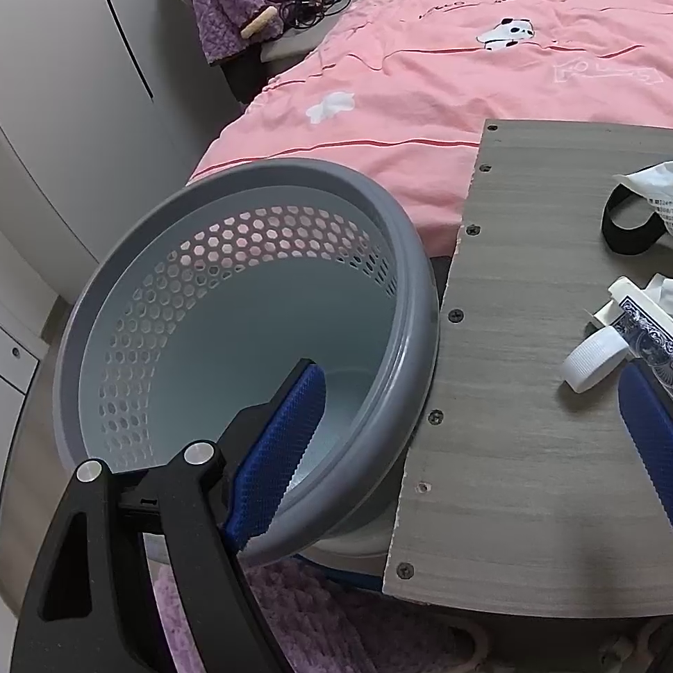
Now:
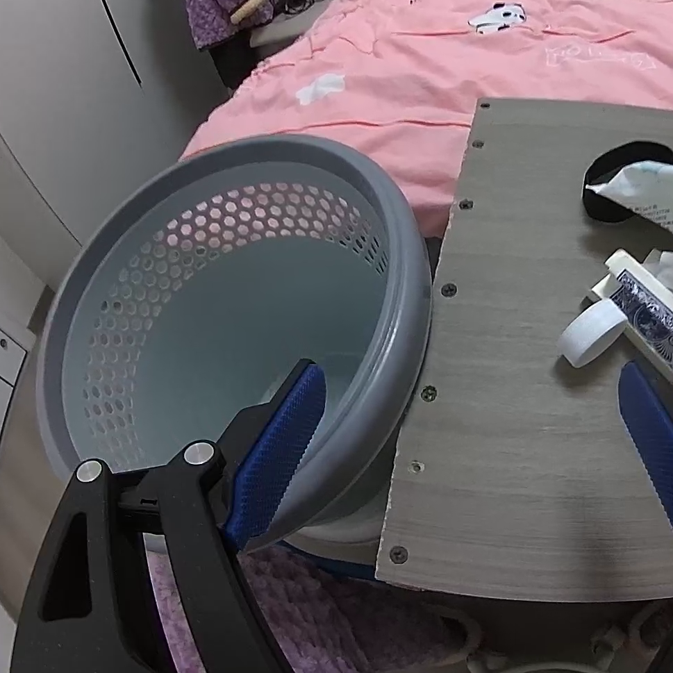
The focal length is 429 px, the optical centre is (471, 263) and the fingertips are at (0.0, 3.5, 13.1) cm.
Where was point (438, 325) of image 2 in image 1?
[445, 349]
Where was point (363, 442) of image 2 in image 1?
[374, 460]
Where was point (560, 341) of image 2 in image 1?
[563, 367]
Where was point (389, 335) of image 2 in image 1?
[397, 359]
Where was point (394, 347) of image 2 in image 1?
[402, 370]
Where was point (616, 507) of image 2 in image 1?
[617, 526]
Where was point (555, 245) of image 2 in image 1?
[560, 270]
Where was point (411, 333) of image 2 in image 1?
[421, 351]
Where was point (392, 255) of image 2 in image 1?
[400, 276]
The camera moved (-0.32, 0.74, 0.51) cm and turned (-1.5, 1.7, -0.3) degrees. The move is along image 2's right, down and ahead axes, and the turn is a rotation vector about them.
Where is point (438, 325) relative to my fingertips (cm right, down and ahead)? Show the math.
Match in image 1: (445, 349)
Lens distortion: too large to triangulate
Depth by eye ≈ 20.0 cm
Right of the camera = (x - centre x) × depth / focal length = (438 - 471) × 20.0 / 429 = -1.5 cm
Down from the camera = (y - centre y) × depth / focal length = (325 - 263) × 20.0 / 429 = 2.9 cm
Offset = (right, down, depth) - fingertips = (-1.5, 2.9, 20.0) - (0.0, 3.5, 13.1) = (-1.5, -0.6, 6.9) cm
Between the fingers? no
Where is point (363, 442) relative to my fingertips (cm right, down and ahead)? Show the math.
Match in image 1: (374, 460)
Lens distortion: too large to triangulate
Depth by eye ≈ 14.6 cm
Right of the camera ≈ -4.0 cm
Down from the camera ≈ 6.7 cm
Offset = (right, down, depth) - fingertips = (-4.0, 6.7, 14.6) - (0.0, 3.5, 13.1) = (-4.0, 3.2, 1.5) cm
Between the fingers? no
